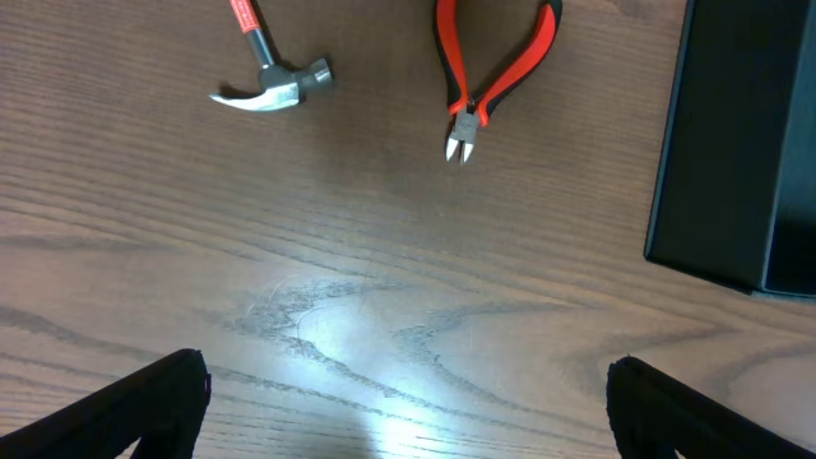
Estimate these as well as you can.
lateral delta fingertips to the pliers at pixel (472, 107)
3.5 cm to the right
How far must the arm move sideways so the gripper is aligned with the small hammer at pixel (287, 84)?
6.7 cm to the left
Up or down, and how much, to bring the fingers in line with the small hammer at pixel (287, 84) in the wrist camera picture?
4.5 cm up
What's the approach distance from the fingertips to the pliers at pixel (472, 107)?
17.3 cm
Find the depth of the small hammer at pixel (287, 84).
22.3 cm
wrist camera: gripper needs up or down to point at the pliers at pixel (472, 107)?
Up
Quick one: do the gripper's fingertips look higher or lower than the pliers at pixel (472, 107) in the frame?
Lower
